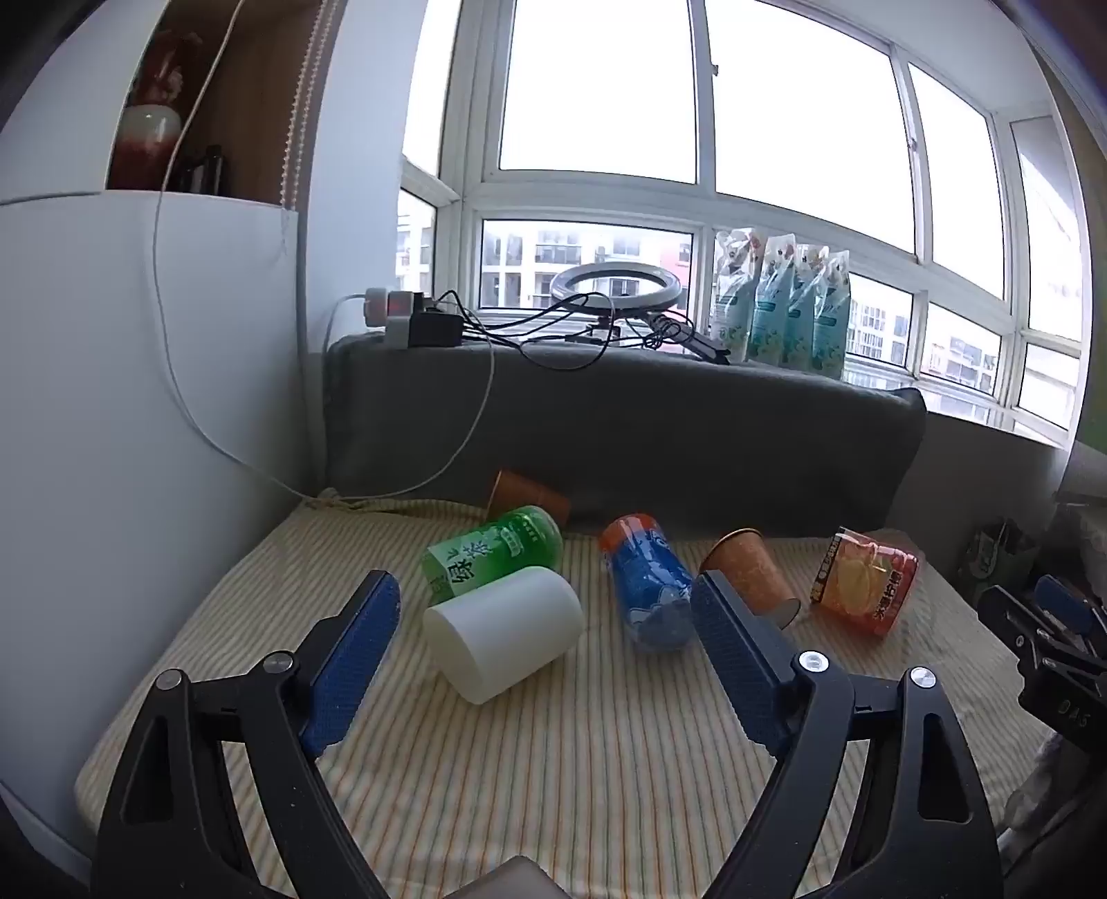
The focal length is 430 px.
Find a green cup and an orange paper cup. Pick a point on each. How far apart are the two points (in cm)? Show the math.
Green cup: at (492, 558), depth: about 34.2 cm
Orange paper cup: at (751, 570), depth: about 32.5 cm
Offset in the image plane: about 21.8 cm
Depth offset = 34.2 - 32.5 = 1.7 cm
Total distance = sqrt(offset in the image plane^2 + depth offset^2) = sqrt(21.8^2 + 1.7^2) = 21.9 cm
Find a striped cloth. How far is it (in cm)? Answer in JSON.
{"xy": [553, 747], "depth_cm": 22.7}
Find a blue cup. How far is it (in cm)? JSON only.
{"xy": [647, 584], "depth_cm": 31.0}
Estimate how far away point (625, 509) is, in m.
0.513
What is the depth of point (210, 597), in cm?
30.1
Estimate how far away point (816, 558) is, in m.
0.420
